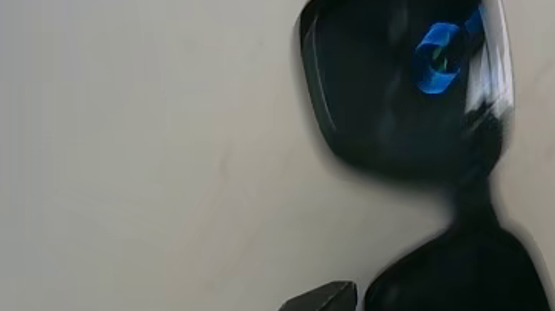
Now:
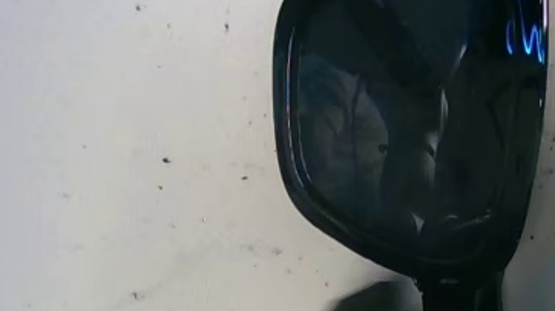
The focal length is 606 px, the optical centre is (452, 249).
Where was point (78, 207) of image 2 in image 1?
[162, 201]
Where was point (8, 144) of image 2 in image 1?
[100, 159]
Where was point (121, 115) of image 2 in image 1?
[190, 117]
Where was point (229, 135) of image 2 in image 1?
[274, 117]
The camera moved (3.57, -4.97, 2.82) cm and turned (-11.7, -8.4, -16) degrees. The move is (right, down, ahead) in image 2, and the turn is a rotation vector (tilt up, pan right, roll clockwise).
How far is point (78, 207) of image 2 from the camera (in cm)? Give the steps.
Match in image 1: (162, 201)
Lens distortion: small
Without the rotation = (162, 201) rotated by (11.7, 8.4, 16) degrees = (293, 13)
Parallax in x = 293 - 78 = 215 px
Pixels from centre = 293 - 452 = -159 px
Depth = (focal length * move right - pixels from centre * move ahead) / parallax = (606 * 3.57 - (-159) * 2.82) / 215 = (2163.42 - (-448.38)) / 215 = 2611.8 / 215 = 12.1 cm
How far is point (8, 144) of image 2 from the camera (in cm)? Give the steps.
Match in image 1: (100, 159)
Lens distortion: too large to triangulate
Depth ~ 11.5 cm
